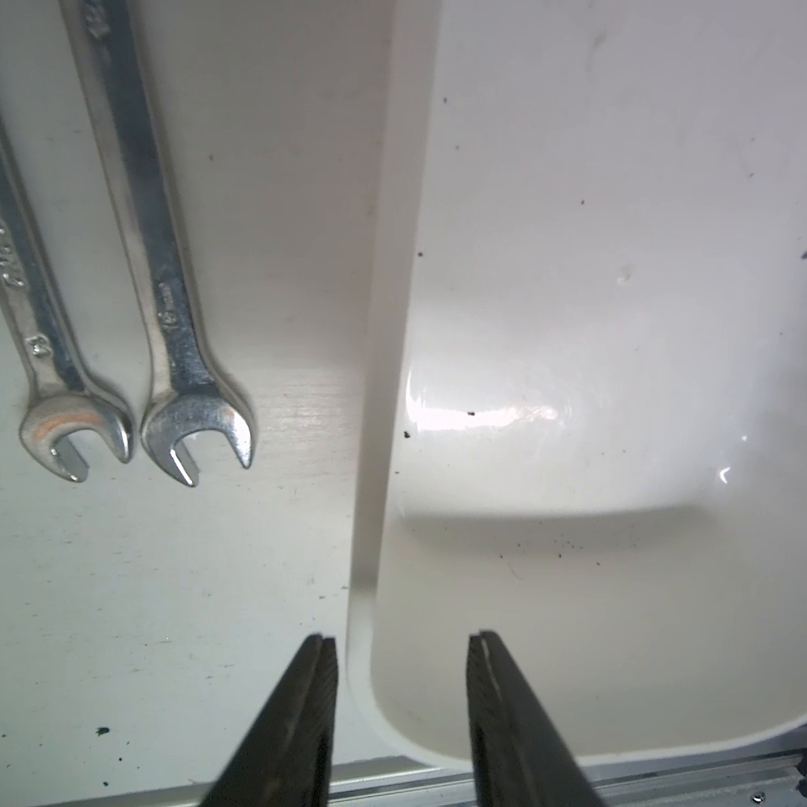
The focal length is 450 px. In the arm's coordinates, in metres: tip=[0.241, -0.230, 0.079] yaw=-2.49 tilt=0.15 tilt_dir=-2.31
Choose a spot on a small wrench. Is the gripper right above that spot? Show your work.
Small wrench: at (195, 401)
Going straight down, the gripper lands at: (379, 463)
Gap right in the picture ≈ -0.056 m
Gap up in the picture ≈ 0.027 m
Picture right, in the arm's axes = (cos(yaw), sin(yaw)) = (cos(-2.49), sin(-2.49)) = (-0.795, -0.606)
Picture up, in the arm's axes = (-sin(yaw), cos(yaw)) = (0.606, -0.795)
Move = gap right * picture right + gap up * picture up = -0.056 * (-0.795, -0.606) + 0.027 * (0.606, -0.795) = (0.061, 0.012) m
Target = tip + move = (0.241, -0.230) + (0.061, 0.012) = (0.302, -0.218) m
Distance to move = sqrt(0.061^2 + 0.012^2) = 0.062 m
Lined up (within 0.02 m)? 0.062 >= 0.02, so no
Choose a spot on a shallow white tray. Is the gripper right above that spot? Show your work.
Shallow white tray: at (711, 421)
Going straight down, the gripper lands at: (379, 463)
Gap right in the picture ≈ 0.121 m
Gap up in the picture ≈ 0.008 m
Picture right, in the arm's axes = (cos(yaw), sin(yaw)) = (cos(-2.49), sin(-2.49)) = (-0.795, -0.606)
Picture up, in the arm's axes = (-sin(yaw), cos(yaw)) = (0.606, -0.795)
Move = gap right * picture right + gap up * picture up = 0.121 * (-0.795, -0.606) + 0.008 * (0.606, -0.795) = (-0.091, -0.080) m
Target = tip + move = (0.241, -0.230) + (-0.091, -0.080) = (0.150, -0.310) m
Distance to move = sqrt((-0.091)^2 + (-0.080)^2) = 0.121 m
Lined up (within 0.02 m)? 0.121 >= 0.02, so no
